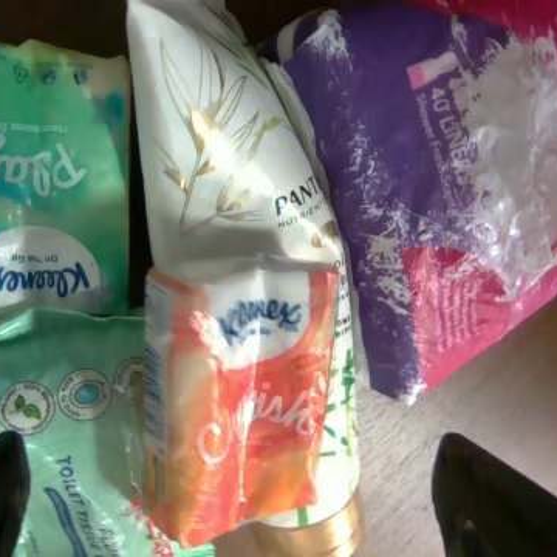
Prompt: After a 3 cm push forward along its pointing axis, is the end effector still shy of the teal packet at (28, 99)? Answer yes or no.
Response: Yes.

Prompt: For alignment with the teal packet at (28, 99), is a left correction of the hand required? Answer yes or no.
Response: Yes.

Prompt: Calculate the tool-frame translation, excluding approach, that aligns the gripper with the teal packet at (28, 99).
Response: Left 5.2 cm / up 5.9 cm.

